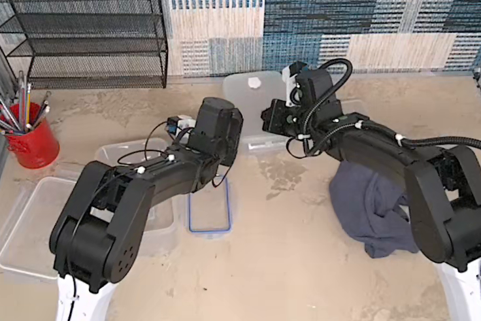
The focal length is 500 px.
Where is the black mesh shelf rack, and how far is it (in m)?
(74, 10), 1.108 m
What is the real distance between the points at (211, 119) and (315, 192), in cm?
31.9
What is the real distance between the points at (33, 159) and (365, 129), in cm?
70.8
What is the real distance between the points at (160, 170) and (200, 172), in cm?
12.0
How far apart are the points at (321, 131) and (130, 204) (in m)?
0.362
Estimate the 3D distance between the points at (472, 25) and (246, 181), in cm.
64.5
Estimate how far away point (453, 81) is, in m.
1.223
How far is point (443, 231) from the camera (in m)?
0.595
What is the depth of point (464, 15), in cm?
113.8
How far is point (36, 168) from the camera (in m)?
1.079
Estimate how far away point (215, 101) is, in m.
0.865
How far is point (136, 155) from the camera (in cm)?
77.6
